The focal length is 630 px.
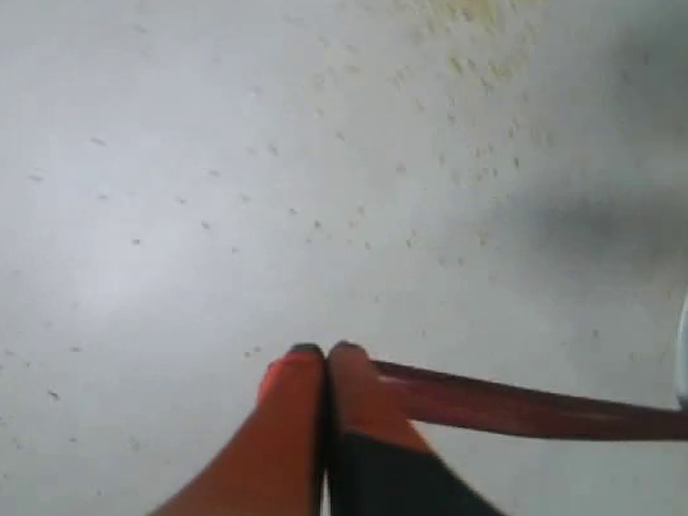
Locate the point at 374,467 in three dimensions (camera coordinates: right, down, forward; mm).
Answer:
(4, 25, 78)

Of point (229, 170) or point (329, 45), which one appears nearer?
point (329, 45)

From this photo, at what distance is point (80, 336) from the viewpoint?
253 mm

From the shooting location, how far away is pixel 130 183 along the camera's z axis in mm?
223

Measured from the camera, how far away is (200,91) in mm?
205

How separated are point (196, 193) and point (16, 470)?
6.42 inches

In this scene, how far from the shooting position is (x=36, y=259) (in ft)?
0.79

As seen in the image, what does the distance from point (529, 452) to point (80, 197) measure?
18.9 centimetres

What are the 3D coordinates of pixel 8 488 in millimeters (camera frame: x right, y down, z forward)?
(-152, 104, 289)

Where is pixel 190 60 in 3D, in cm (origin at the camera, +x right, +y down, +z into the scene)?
(-5.0, -6.4, 20.2)

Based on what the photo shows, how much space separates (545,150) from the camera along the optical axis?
196 millimetres

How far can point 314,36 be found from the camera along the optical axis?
0.19 m

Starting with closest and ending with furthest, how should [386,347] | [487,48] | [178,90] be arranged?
[487,48] < [178,90] < [386,347]

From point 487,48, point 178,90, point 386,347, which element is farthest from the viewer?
point 386,347

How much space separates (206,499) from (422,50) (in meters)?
0.15

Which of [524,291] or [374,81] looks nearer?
[374,81]

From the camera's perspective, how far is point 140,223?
22.9cm

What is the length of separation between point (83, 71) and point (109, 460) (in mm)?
163

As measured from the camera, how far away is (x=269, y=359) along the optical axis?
242 mm

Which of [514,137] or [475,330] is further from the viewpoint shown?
[475,330]

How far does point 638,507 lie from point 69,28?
259 mm

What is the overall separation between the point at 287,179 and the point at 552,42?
9.2 centimetres

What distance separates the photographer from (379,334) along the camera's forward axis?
231mm
